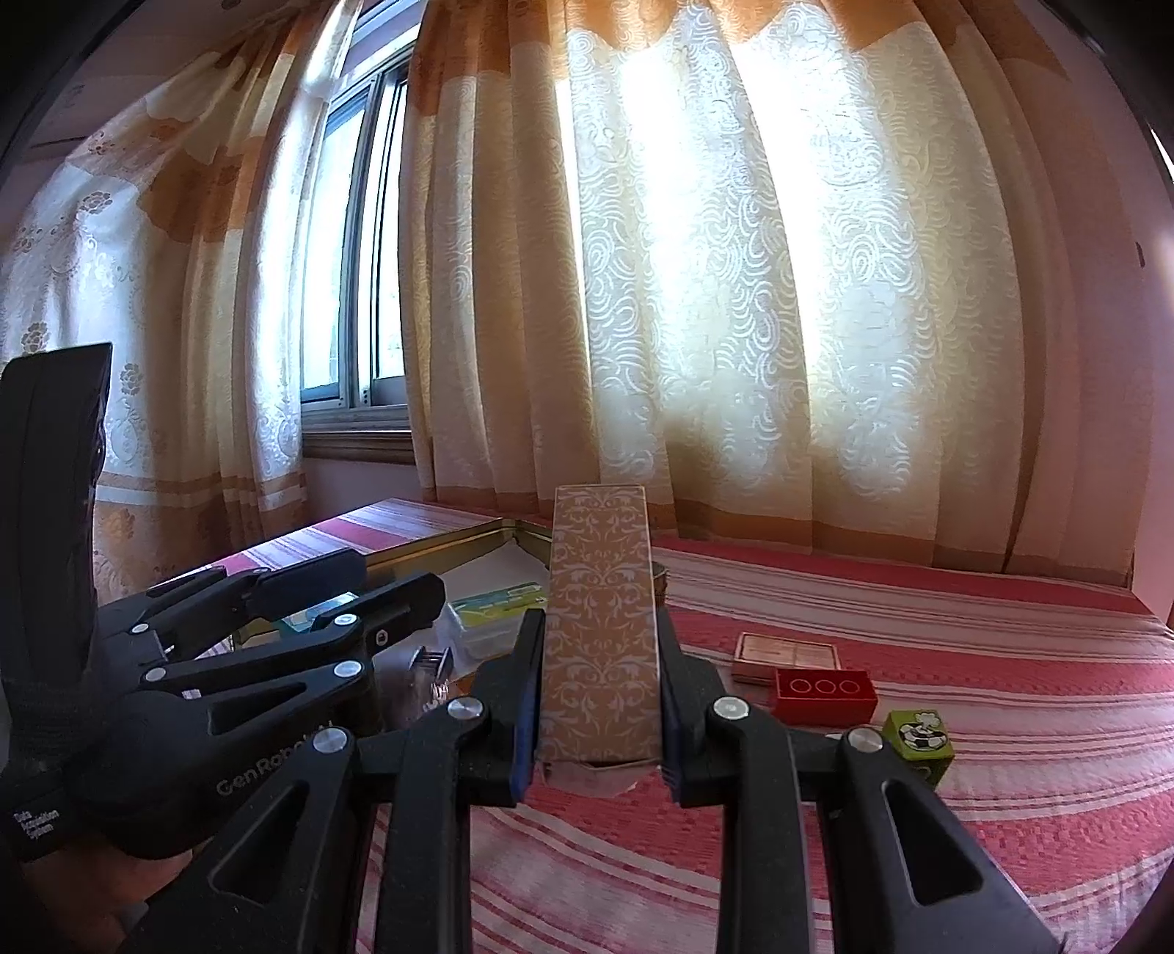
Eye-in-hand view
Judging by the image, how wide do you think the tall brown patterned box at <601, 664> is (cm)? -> 2.4 cm
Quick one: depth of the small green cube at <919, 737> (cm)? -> 15.6 cm
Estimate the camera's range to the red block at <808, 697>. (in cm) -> 21.8 cm
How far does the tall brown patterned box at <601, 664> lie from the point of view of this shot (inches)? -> 3.6 in
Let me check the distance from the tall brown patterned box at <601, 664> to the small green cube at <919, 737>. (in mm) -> 190 mm
